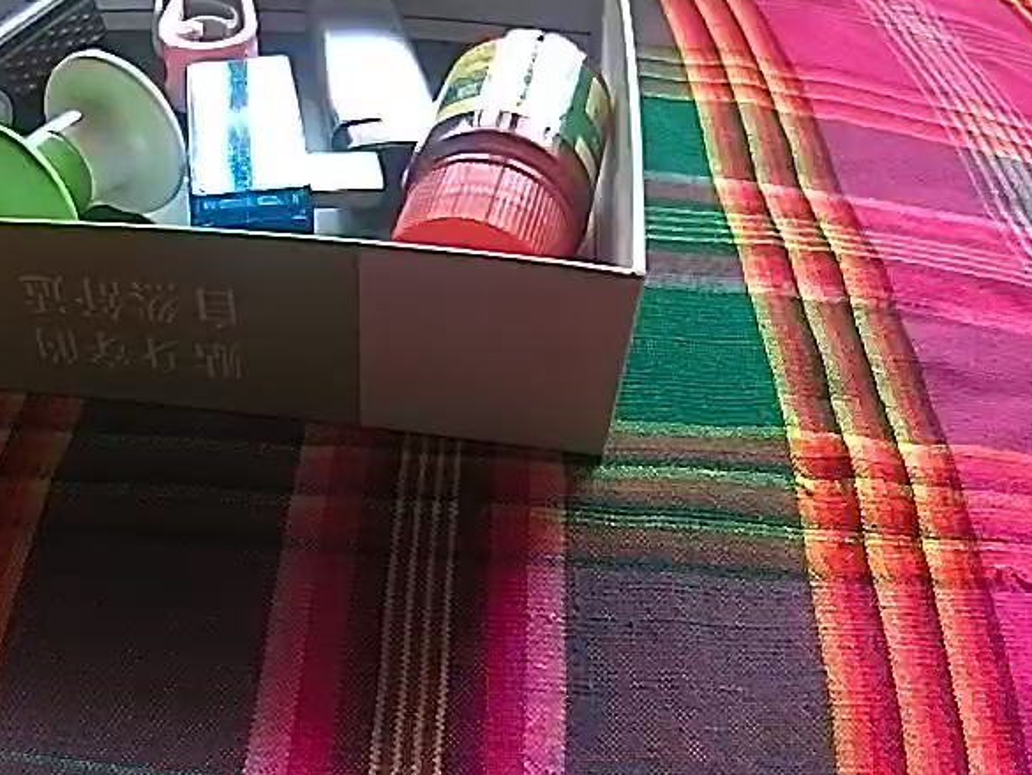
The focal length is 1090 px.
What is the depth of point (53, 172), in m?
0.162
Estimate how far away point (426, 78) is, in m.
0.228
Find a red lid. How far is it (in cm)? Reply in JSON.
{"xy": [494, 205], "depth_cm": 15.5}
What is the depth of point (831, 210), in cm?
20.6
